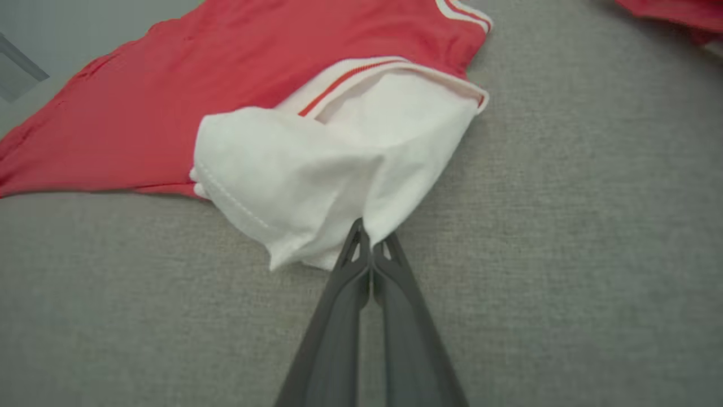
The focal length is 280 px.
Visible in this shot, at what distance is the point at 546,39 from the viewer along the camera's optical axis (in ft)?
0.50

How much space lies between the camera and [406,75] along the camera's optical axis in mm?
127

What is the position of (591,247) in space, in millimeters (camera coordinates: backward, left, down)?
(-96, -81, 16)

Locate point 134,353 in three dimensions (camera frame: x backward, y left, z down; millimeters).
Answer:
(-119, 101, 67)

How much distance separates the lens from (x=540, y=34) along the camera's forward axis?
6.19 inches

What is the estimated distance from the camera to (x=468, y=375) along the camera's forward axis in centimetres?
8.7

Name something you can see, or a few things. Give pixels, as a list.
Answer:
- white sleeve [316,164]

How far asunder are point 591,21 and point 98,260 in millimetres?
311

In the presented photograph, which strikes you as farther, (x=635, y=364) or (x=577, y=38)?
(x=577, y=38)

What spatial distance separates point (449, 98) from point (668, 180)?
0.09 meters

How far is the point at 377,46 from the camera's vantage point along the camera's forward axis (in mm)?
171

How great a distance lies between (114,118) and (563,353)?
31.1cm

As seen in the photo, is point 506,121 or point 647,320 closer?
point 647,320

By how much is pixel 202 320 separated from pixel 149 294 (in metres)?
0.04

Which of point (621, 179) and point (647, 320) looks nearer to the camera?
point (647, 320)

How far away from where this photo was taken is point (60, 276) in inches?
5.95

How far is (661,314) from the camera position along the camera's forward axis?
0.269ft

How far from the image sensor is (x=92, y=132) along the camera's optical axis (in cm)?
21.3
